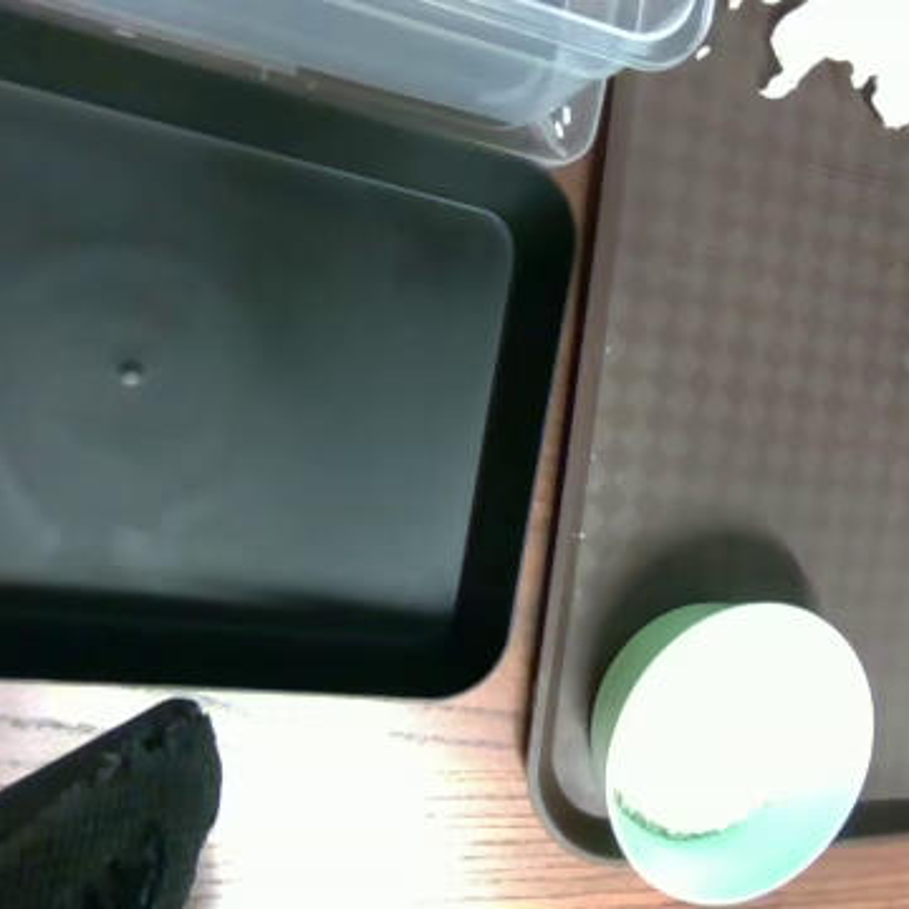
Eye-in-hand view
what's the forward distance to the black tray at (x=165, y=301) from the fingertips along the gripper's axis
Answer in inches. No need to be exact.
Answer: Around 8 in.
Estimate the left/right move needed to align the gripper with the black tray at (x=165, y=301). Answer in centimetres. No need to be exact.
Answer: Left by 14 cm.
